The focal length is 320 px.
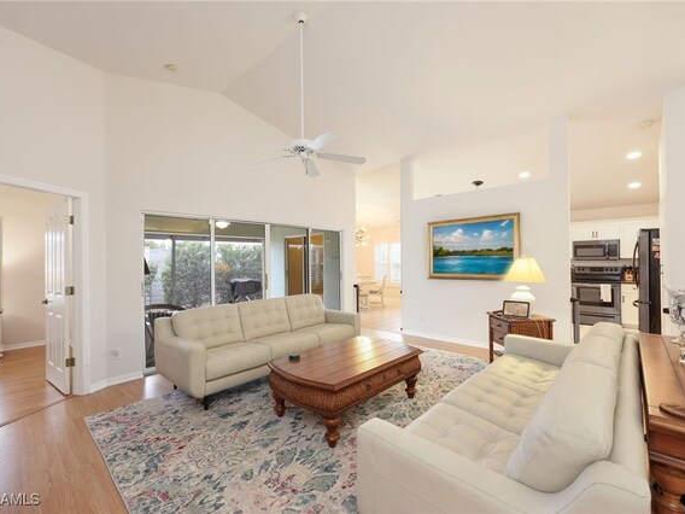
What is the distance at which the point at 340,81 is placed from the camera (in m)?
4.04

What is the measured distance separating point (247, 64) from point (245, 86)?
49 cm

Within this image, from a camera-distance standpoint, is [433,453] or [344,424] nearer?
[433,453]

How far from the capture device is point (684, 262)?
10.7 feet

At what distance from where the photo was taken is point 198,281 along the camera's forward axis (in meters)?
4.44

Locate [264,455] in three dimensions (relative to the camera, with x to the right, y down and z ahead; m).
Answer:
(-0.54, 1.38, 2.21)

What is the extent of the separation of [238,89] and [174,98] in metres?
0.84

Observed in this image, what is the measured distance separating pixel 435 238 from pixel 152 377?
4427 millimetres

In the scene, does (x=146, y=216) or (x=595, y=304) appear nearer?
(x=146, y=216)

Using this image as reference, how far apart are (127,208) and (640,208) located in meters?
8.28

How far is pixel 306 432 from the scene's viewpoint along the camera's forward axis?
2476 mm

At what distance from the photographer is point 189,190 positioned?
4.28 m

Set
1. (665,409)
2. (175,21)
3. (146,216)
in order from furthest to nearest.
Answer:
(146,216)
(175,21)
(665,409)

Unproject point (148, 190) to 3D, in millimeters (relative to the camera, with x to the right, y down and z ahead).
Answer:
(-2371, -819, 3910)

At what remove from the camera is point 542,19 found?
2.78 metres

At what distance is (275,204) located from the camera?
208 inches

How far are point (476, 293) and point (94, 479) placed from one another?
468 centimetres

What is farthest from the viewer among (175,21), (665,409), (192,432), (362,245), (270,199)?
(362,245)

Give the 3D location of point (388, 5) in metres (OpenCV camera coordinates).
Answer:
(0.42, -2.30, 2.92)

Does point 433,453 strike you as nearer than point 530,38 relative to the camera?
Yes

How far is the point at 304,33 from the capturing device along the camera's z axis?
340 cm

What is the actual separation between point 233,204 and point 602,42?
4516 millimetres

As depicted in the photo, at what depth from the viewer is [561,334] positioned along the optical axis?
13.5ft
